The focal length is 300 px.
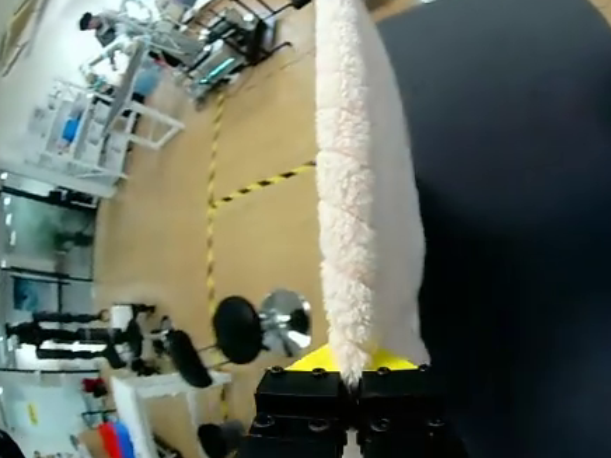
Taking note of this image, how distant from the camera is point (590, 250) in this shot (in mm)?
283

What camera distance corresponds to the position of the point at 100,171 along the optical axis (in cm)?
314.1

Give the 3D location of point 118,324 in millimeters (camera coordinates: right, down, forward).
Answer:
(-1752, 859, 2244)

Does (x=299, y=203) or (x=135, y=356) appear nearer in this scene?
(x=299, y=203)

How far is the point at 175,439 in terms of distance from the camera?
2064 mm

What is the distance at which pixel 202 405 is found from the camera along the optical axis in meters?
1.850

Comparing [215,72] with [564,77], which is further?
[215,72]

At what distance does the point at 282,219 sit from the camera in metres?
1.654

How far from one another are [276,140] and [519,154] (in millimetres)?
1570

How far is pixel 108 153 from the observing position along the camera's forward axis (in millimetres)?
3261

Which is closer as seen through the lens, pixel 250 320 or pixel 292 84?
pixel 250 320

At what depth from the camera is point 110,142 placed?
3.265 meters

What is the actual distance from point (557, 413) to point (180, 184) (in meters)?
2.709

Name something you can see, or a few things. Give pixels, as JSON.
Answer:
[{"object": "towel", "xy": [358, 158]}]

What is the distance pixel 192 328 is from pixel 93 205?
12.067 ft

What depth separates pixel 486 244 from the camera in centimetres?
38.8

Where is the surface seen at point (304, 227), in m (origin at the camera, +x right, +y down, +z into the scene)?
(-0.004, -0.007, 1.555)

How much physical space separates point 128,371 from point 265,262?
201.6 centimetres
